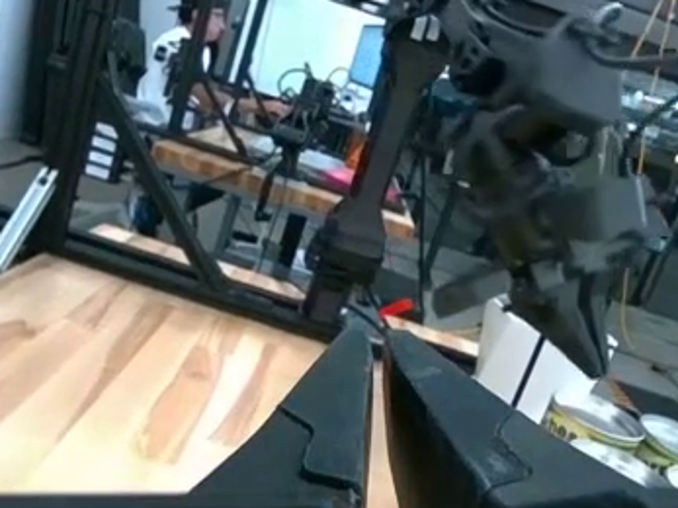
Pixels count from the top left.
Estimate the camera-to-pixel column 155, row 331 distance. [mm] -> 690 millimetres.
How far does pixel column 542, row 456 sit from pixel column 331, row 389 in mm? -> 28 millimetres.
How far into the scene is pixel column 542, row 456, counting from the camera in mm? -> 64 millimetres.
